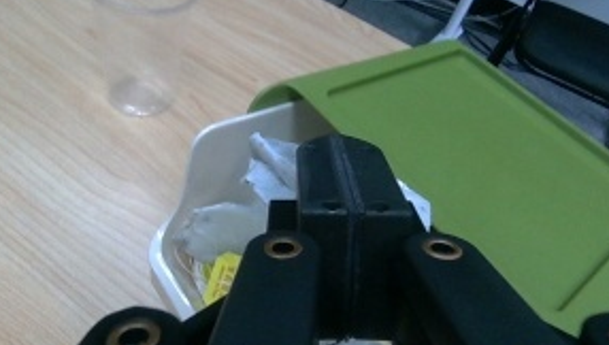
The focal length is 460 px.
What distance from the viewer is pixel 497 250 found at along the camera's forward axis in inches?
6.56

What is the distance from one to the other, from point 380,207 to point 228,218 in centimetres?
12.8

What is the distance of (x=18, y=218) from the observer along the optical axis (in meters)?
0.259

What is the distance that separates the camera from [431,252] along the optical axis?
0.075 metres

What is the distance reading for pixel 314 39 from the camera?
1.564 ft

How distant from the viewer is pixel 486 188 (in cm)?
18.8

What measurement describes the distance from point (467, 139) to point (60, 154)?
0.814 ft

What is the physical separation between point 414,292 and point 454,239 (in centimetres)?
1.3

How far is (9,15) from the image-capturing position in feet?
1.236

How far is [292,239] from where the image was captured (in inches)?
3.01

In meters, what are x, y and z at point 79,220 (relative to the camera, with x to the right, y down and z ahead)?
(-0.133, 0.028, 0.269)

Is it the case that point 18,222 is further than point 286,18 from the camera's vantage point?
No

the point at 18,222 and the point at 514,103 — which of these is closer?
the point at 514,103

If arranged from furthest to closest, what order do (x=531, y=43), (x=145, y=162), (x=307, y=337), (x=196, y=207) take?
(x=531, y=43)
(x=145, y=162)
(x=196, y=207)
(x=307, y=337)

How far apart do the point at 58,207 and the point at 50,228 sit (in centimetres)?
1.5

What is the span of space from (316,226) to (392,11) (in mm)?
2017

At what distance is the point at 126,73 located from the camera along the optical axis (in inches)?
12.11

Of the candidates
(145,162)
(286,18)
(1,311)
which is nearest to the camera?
(1,311)

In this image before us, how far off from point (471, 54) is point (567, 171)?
8.2cm

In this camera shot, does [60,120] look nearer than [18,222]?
No

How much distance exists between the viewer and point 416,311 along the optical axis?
0.071 meters

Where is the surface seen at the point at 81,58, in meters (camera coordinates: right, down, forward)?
(-0.180, -0.092, 0.363)

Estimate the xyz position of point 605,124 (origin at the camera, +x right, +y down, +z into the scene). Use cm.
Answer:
(109.9, -17.6, 171.1)
